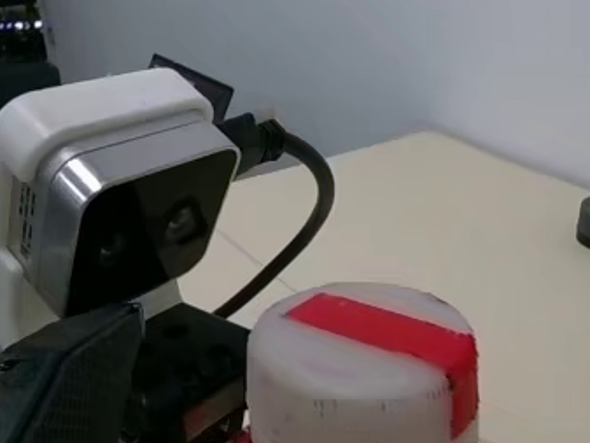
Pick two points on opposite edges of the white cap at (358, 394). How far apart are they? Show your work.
True span ≈ 3.6 cm
Edge pixels: (247, 394), (477, 394)
Span in the image = 477 - 247 = 230 px
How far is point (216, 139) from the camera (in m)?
0.148
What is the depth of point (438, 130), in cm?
94.6
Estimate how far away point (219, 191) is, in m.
0.156
